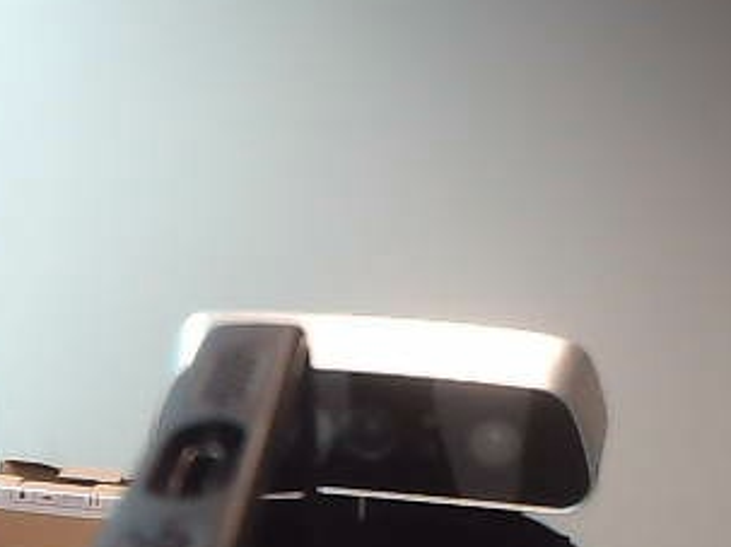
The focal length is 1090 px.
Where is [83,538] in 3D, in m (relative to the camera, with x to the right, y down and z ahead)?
(-0.313, 0.293, 1.181)

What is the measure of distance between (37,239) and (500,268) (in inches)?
33.32

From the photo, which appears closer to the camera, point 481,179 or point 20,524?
point 20,524

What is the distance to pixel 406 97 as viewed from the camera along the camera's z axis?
1.982 m

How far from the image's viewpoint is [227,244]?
200.1 centimetres

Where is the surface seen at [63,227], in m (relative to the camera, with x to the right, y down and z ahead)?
(-0.552, -0.083, 2.011)

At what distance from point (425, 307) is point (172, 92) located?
592 millimetres

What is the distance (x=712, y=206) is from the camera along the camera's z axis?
6.450ft

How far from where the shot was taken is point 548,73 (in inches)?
77.53

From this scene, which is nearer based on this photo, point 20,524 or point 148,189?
point 20,524

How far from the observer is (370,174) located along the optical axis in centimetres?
199.2

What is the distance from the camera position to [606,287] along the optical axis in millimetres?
1975

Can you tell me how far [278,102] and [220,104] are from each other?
0.104 m

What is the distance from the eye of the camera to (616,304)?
1975 mm

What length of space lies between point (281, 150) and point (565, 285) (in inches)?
22.22

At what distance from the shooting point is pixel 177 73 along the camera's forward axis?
198.9 centimetres

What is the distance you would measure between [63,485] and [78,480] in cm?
3.7

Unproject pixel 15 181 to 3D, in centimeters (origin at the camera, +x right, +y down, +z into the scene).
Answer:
(-63.6, -16.5, 200.7)

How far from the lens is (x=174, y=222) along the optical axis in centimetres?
200.8

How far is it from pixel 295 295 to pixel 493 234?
0.371m

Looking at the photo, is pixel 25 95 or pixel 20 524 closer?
pixel 20 524
